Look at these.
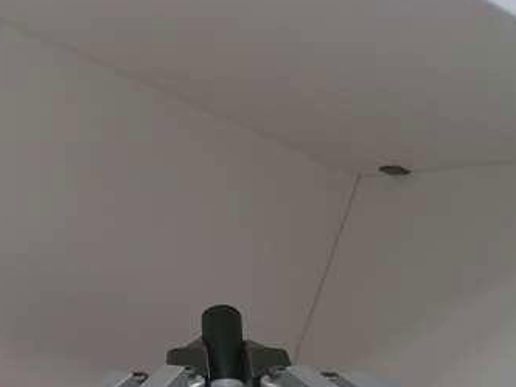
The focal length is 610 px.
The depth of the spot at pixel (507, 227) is 289 mm.
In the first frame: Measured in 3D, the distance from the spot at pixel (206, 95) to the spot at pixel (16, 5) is 117 mm.
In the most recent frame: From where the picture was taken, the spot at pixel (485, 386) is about 262 mm away.
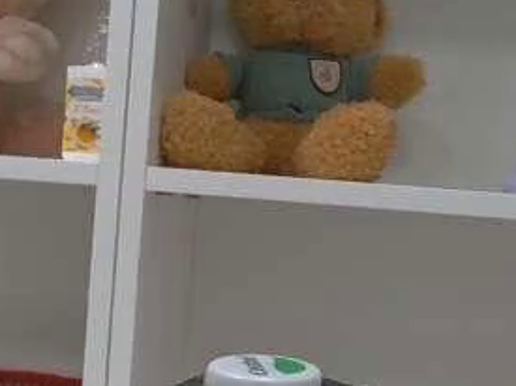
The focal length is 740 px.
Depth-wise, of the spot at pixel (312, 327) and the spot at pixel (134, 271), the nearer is the spot at pixel (134, 271).
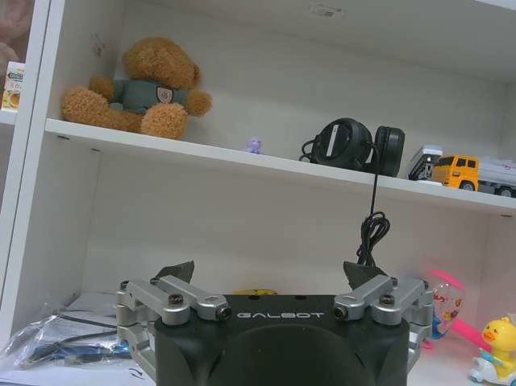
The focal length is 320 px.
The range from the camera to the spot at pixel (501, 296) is 744 mm.
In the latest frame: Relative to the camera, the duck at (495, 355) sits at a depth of 578 mm.
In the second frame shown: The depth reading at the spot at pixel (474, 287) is 770 mm.
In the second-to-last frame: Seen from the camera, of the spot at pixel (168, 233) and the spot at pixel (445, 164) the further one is the spot at pixel (445, 164).
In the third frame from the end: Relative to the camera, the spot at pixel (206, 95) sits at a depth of 367 mm.
